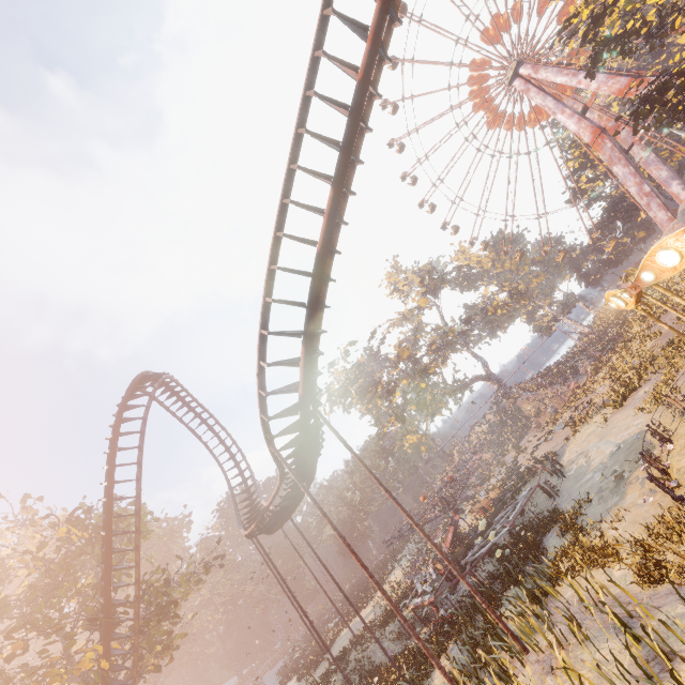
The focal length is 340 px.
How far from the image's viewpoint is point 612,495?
43.4 feet

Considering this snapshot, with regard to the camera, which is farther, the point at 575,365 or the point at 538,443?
the point at 575,365

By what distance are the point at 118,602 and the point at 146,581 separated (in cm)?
163

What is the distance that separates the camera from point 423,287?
64375 millimetres

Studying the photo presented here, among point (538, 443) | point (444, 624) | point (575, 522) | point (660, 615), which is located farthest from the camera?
point (538, 443)

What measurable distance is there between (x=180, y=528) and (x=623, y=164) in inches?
3711

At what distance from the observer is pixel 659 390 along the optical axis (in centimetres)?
1684

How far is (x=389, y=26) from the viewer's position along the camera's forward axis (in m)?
9.71

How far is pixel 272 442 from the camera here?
12312 mm

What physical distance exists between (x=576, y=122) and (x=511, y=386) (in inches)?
1403

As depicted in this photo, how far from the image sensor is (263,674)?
64.3m

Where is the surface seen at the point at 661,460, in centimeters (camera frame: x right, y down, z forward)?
(1138, 421, 1220)

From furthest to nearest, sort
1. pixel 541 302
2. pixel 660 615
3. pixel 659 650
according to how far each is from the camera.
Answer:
pixel 541 302 > pixel 660 615 > pixel 659 650

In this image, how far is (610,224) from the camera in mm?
47969

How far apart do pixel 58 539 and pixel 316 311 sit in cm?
2471

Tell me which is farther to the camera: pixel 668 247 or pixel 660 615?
pixel 660 615

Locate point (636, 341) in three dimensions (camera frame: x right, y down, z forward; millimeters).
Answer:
(25976, -47, 30281)

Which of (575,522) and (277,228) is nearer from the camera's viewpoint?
(277,228)

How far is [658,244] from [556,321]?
76.8 meters

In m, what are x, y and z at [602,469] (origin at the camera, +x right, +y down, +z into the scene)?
(12.08, 5.90, 15.94)

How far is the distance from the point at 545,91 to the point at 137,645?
57.7 m

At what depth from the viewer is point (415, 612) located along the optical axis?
2022 centimetres

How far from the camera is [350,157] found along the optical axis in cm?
945
